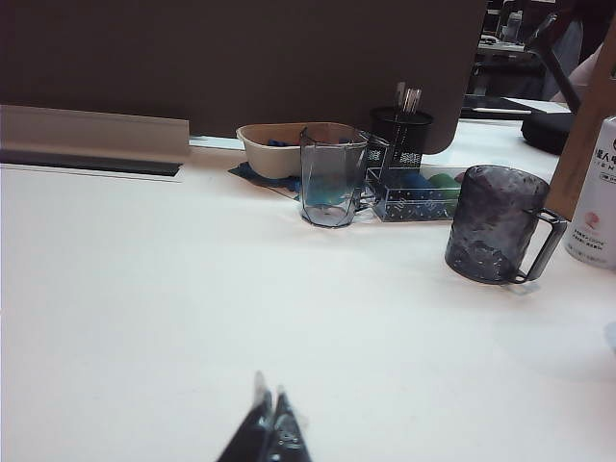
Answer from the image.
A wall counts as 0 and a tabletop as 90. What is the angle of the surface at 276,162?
20 degrees
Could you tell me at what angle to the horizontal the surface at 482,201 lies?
88 degrees
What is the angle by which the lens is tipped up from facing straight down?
61 degrees
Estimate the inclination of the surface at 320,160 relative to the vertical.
0 degrees
